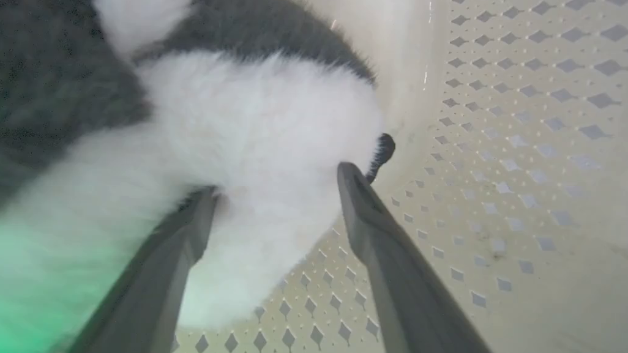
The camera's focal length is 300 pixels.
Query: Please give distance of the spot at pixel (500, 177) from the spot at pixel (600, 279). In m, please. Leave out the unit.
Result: 0.065
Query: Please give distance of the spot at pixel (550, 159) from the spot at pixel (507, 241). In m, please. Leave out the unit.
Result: 0.045
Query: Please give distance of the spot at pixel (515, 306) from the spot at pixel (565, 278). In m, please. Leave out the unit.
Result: 0.023
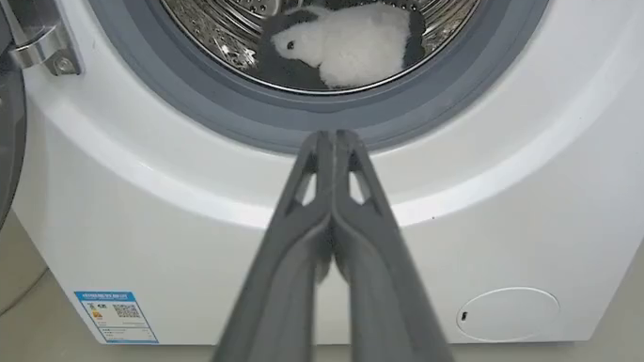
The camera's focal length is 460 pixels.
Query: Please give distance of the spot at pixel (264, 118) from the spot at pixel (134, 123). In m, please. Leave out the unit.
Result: 0.112
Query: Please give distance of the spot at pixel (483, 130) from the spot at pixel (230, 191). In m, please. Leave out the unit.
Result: 0.241
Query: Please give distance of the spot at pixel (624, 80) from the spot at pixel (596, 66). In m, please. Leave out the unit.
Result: 0.023
